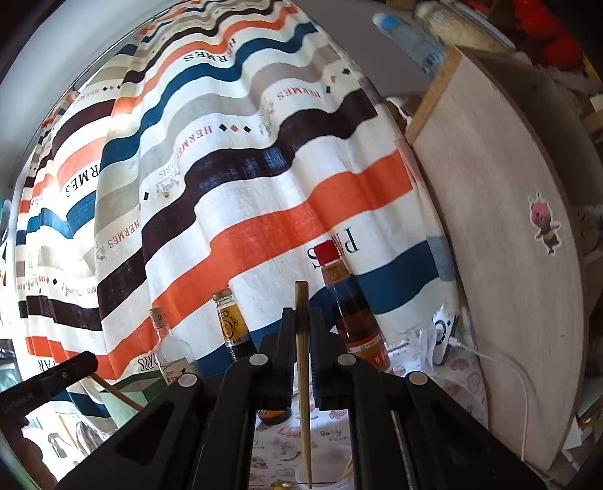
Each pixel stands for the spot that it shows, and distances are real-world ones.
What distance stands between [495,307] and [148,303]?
1.998 ft

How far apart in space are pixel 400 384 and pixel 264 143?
429 mm

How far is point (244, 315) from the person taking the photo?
0.31m

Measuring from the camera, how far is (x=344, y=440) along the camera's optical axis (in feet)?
0.86

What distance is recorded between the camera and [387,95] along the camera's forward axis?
271 millimetres

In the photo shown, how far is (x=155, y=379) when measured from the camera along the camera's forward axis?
15.53 inches

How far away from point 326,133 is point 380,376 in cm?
33.8

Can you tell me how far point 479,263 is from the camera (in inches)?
8.63

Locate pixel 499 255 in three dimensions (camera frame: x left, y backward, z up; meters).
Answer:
(-0.209, -0.178, -0.001)

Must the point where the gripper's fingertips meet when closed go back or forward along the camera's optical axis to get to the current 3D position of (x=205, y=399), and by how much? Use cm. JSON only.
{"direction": "back", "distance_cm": 6.9}

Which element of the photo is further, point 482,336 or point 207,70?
point 207,70

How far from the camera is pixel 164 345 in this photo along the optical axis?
12.81 inches

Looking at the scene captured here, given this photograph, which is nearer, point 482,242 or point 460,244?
point 482,242

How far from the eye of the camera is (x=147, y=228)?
0.37 m

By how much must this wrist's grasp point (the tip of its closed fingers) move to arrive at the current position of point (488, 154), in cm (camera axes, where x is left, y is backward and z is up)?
(-17.1, -1.6, 12.8)

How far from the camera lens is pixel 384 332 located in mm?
316

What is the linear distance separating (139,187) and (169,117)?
15.7 cm

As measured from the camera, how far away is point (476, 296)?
0.24 meters

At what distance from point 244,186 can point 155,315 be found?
0.870ft

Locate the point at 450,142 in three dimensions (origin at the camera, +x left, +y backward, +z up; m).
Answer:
(-0.162, -0.192, 0.121)

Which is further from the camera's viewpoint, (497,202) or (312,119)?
(312,119)

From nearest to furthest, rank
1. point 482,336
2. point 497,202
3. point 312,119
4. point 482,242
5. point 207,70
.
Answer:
point 497,202 < point 482,242 < point 482,336 < point 312,119 < point 207,70

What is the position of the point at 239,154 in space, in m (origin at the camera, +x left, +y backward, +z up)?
(0.104, -0.351, 0.166)

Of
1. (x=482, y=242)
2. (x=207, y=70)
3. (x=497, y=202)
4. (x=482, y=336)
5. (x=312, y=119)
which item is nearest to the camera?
(x=497, y=202)

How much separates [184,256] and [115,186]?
257 millimetres

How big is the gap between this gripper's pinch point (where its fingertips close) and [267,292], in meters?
0.18

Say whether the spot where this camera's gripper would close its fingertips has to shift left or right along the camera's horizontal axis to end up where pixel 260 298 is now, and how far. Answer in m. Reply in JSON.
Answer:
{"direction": "left", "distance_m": 0.056}
